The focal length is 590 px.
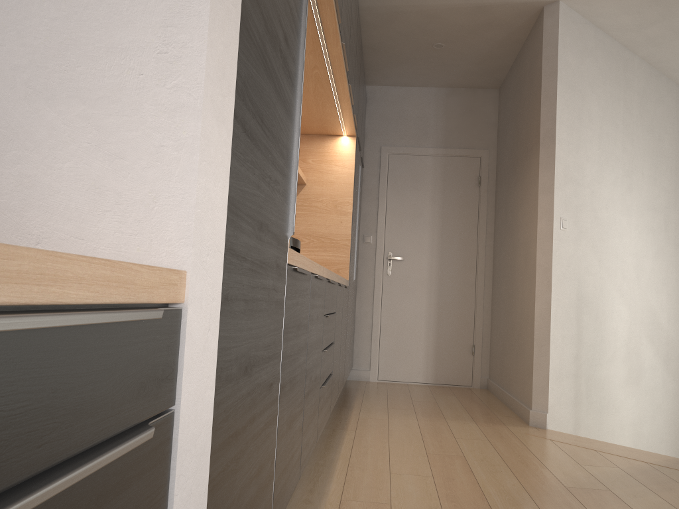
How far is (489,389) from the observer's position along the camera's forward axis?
16.6 feet

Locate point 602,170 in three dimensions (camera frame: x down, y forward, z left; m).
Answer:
(-0.58, 4.09, -1.83)

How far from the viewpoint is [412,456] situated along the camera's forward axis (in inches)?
109

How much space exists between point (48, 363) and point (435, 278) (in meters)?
4.93

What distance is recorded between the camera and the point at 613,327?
4149 millimetres

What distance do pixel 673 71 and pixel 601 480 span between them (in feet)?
12.0

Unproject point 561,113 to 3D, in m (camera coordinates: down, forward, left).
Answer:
(-0.90, 3.74, -1.41)

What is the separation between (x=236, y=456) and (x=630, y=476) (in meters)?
2.26

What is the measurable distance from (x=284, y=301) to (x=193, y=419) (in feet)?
2.30

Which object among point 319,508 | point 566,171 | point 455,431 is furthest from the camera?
point 566,171

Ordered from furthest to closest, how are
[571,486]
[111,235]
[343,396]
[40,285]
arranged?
[343,396], [571,486], [111,235], [40,285]

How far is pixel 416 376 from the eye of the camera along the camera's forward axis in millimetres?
5208

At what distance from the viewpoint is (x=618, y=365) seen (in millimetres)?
4198

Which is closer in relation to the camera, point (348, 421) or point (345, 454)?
point (345, 454)

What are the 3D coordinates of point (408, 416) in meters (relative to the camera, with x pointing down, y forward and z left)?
(1.03, 3.73, -0.44)

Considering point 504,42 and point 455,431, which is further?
point 504,42

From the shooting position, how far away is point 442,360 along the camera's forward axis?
17.1 feet

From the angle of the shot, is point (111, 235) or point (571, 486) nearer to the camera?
point (111, 235)

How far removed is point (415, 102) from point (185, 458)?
501cm

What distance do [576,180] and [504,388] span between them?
5.44 ft

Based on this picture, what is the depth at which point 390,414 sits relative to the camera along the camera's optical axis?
376 centimetres

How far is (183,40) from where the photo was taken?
78 cm

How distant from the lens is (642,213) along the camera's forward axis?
14.8 ft
